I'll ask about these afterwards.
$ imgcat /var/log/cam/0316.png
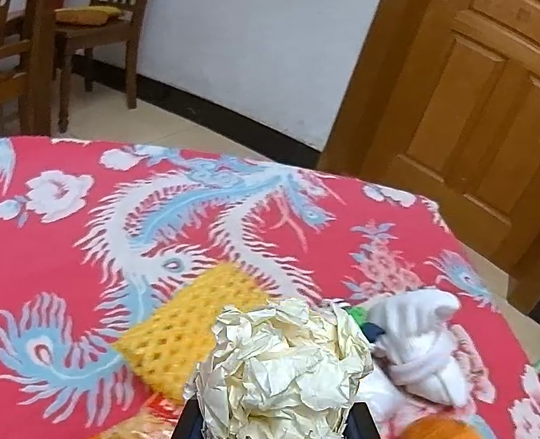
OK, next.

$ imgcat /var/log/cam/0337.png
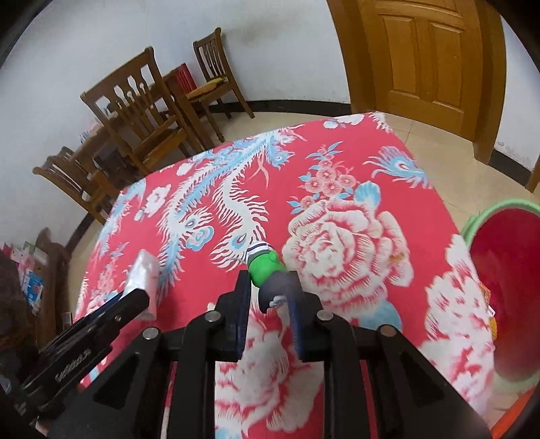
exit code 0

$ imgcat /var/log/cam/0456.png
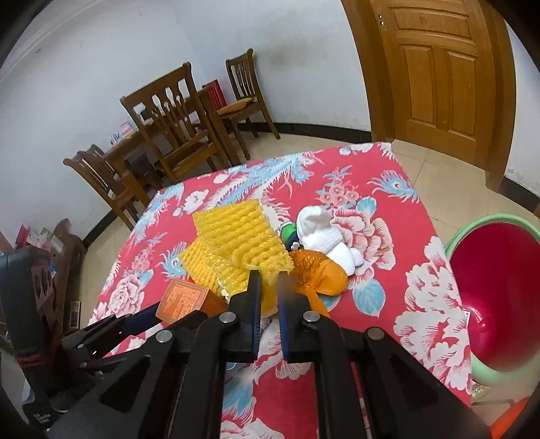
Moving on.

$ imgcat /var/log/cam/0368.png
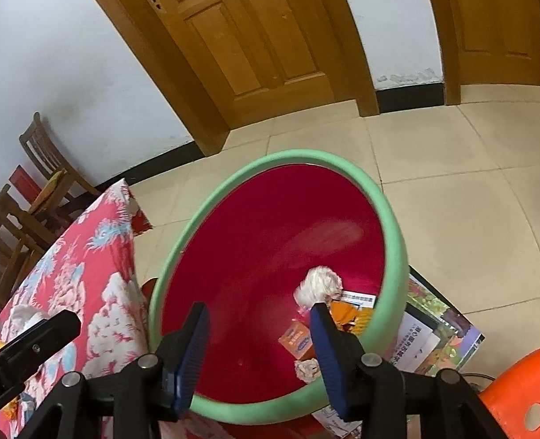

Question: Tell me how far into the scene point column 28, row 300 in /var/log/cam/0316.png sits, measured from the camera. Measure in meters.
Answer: 0.220

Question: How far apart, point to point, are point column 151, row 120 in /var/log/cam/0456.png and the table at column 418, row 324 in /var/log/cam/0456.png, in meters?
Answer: 1.327

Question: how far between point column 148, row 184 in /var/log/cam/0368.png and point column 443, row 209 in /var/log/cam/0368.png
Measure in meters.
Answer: 1.664

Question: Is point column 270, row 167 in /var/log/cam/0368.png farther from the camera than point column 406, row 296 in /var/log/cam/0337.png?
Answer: Yes

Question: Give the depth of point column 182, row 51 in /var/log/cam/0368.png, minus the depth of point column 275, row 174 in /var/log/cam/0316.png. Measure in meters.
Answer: 0.817

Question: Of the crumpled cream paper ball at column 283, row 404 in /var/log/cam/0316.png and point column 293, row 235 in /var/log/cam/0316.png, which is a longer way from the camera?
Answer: point column 293, row 235 in /var/log/cam/0316.png

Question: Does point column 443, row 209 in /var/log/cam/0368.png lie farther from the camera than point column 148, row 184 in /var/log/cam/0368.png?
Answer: No

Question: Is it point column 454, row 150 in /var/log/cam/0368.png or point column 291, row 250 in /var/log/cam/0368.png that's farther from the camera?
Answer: point column 454, row 150 in /var/log/cam/0368.png

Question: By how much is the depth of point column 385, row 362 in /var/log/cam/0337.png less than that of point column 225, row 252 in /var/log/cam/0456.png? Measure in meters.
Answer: 0.089

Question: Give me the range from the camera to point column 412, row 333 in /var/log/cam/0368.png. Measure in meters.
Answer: 0.332

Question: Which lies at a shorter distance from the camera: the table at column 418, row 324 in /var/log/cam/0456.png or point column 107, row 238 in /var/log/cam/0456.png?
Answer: table at column 418, row 324 in /var/log/cam/0456.png

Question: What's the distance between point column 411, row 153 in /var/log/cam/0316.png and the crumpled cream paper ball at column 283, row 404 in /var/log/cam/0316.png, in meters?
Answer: 1.641

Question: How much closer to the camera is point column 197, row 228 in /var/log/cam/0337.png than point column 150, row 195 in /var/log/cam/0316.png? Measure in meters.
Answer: 0.093

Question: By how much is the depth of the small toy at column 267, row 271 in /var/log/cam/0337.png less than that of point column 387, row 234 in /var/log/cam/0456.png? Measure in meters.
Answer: 0.098

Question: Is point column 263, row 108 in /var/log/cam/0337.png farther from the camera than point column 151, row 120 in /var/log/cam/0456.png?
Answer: Yes

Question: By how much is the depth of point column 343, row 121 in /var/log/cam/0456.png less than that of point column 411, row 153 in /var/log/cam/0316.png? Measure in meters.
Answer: 0.242

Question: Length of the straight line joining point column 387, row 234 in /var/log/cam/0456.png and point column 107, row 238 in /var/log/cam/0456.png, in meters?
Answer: 2.603

